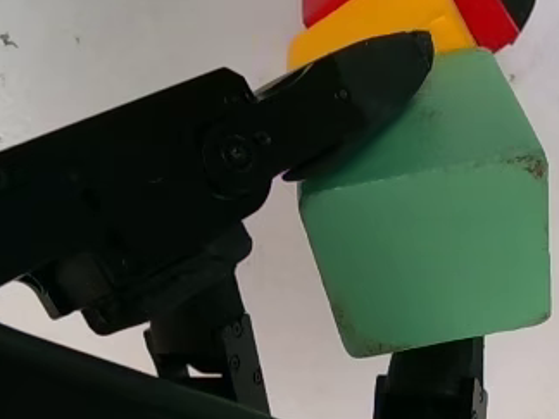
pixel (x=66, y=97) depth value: 0.279m.
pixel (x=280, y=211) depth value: 0.310m.
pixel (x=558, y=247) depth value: 0.317m.
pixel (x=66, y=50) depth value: 0.268m.
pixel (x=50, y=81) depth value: 0.275m.
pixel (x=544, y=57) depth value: 0.262m.
